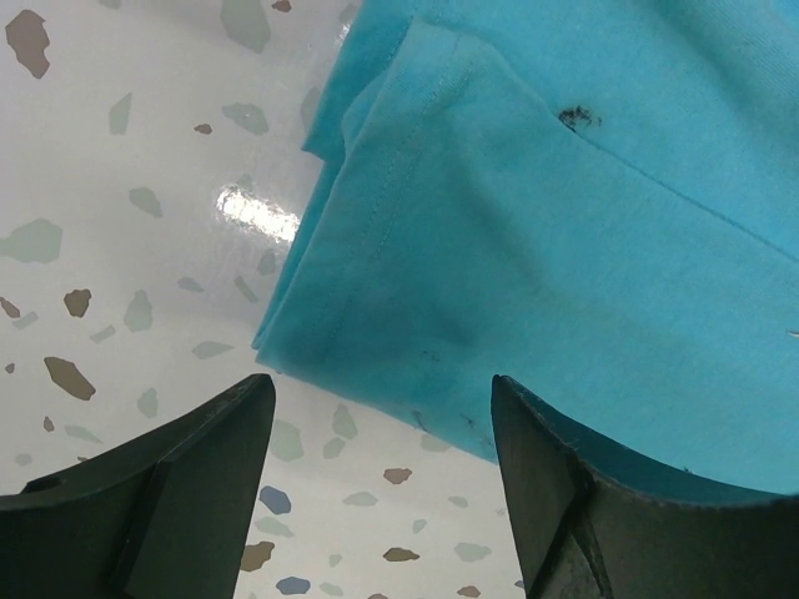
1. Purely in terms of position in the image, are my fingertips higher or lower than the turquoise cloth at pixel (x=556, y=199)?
lower
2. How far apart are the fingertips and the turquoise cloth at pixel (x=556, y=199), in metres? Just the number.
0.08
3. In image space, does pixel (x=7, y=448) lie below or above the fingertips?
below
